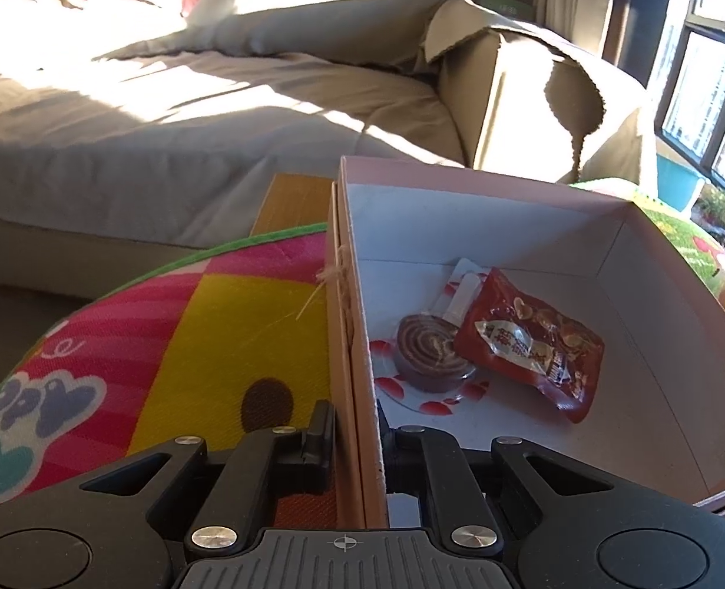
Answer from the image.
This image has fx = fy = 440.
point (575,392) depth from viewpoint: 0.190 m
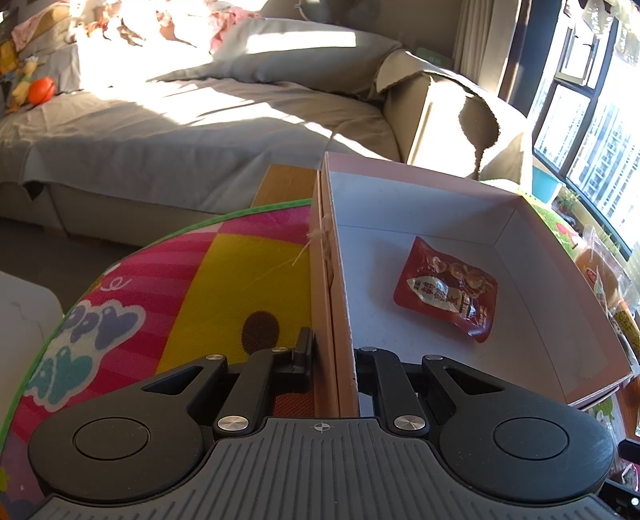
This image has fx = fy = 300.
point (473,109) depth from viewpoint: 0.482 m
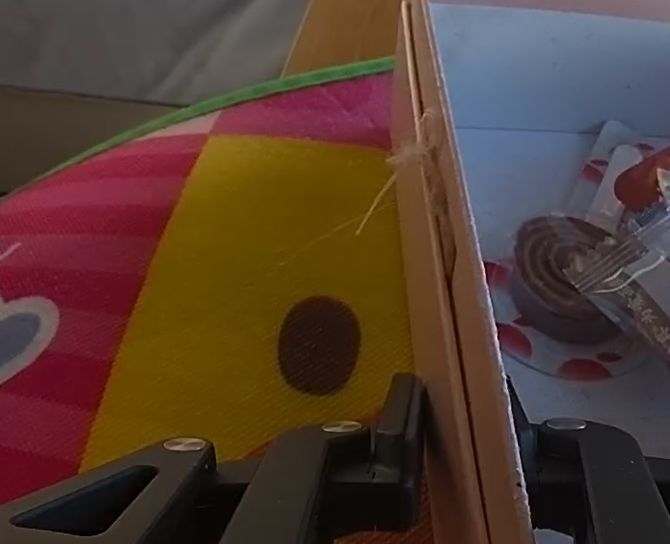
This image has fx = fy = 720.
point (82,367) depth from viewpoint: 0.179 m
